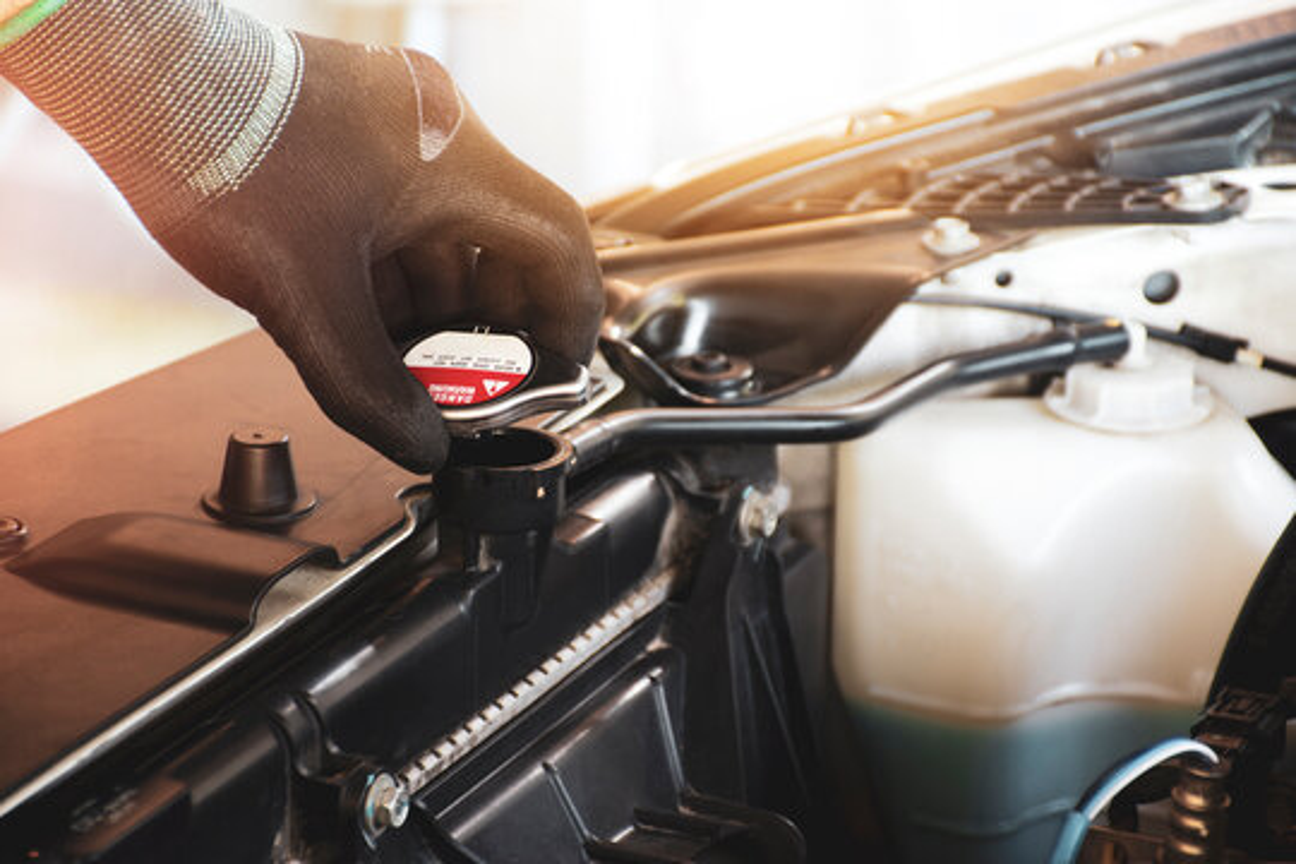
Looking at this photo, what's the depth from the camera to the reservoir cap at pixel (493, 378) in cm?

75.0

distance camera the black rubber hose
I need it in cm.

80.6

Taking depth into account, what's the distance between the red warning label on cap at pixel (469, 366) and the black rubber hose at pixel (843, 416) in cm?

14.3

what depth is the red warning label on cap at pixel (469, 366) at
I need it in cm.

75.3

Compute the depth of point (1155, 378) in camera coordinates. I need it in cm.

85.7

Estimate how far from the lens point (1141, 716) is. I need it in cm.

85.6

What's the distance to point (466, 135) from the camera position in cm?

75.3

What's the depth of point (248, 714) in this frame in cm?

63.8

